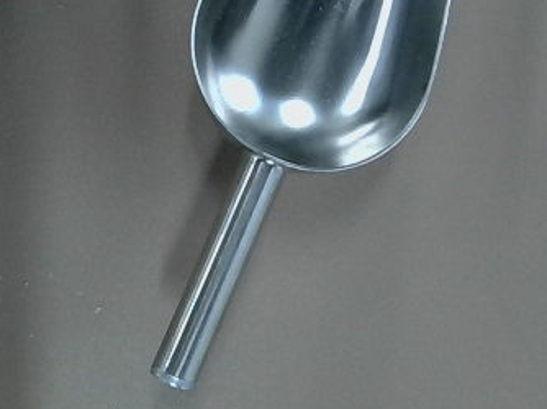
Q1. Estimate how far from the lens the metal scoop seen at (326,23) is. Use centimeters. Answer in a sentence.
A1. Measured from the camera, the metal scoop seen at (326,23) is 30.8 cm away.

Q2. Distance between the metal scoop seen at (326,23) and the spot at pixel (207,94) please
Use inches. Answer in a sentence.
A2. The metal scoop seen at (326,23) and the spot at pixel (207,94) sit about 2.4 in from each other.

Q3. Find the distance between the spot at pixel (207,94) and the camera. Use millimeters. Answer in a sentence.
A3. The camera sees the spot at pixel (207,94) at a depth of 283 mm.

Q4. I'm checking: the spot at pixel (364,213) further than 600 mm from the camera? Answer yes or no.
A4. No.

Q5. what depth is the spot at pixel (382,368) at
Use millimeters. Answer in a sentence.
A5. The distance between the lens and the spot at pixel (382,368) is 351 mm.

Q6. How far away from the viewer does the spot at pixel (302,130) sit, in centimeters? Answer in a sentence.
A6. From the viewpoint of this photo, the spot at pixel (302,130) is 30.9 cm away.

